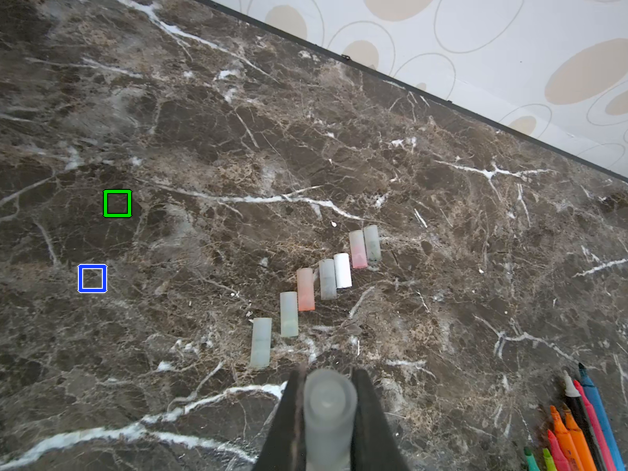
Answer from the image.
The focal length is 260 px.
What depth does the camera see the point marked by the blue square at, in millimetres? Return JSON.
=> {"estimate_mm": 207}
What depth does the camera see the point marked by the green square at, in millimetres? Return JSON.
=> {"estimate_mm": 226}
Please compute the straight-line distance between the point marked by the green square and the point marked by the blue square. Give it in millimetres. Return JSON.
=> {"estimate_mm": 59}
